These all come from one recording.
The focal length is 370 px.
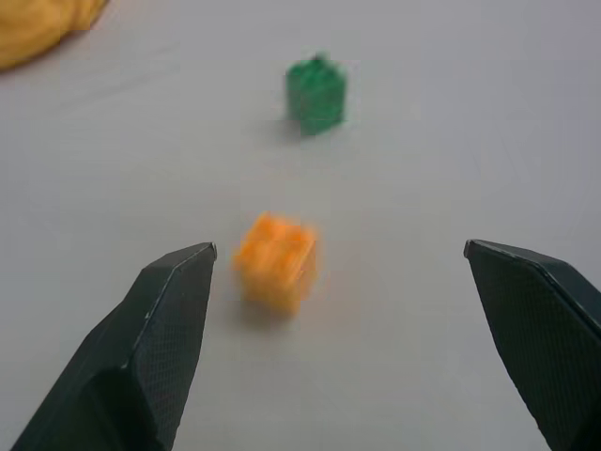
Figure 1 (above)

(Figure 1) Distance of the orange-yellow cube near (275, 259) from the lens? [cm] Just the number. 17.2
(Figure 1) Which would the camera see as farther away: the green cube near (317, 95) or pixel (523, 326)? green cube near (317, 95)
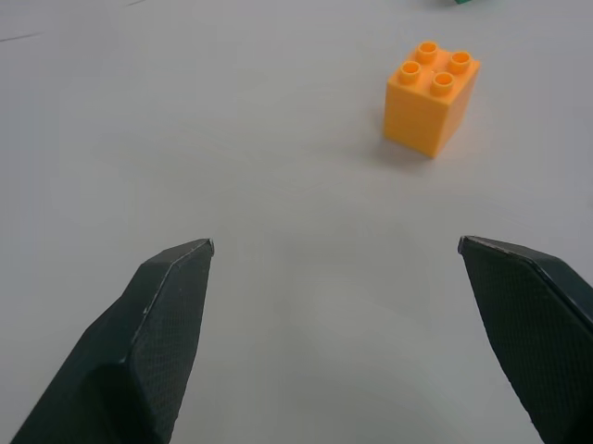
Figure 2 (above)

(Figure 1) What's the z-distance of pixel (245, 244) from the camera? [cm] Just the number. 17.9
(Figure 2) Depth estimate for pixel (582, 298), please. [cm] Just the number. 6.2
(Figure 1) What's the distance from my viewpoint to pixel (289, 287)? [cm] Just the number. 16.8
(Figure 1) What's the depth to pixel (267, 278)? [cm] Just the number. 16.8
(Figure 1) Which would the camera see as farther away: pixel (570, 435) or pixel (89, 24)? pixel (89, 24)
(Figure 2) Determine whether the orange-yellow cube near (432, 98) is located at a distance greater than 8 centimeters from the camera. yes
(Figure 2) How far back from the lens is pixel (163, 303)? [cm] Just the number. 6.6
